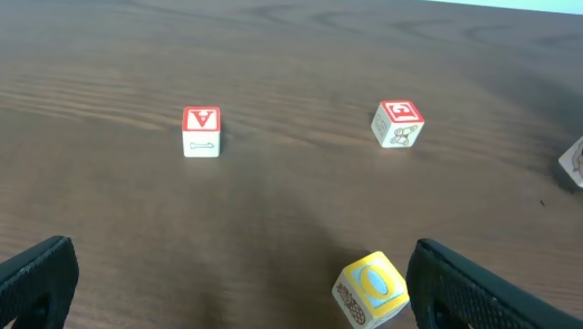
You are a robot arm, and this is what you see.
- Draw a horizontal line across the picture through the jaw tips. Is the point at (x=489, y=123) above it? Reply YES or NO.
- YES
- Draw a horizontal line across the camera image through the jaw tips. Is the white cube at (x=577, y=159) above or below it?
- above
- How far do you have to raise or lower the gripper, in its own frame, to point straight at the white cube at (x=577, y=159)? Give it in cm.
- 7.2 cm down
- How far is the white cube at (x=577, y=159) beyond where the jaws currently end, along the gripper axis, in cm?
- 16.9 cm
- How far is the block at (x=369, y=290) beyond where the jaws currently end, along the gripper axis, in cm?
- 7.1 cm
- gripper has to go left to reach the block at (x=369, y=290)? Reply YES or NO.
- NO
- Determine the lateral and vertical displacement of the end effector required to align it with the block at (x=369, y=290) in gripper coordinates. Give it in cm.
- 7.3 cm right, 9.8 cm down
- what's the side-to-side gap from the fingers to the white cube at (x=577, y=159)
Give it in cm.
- 26.2 cm right
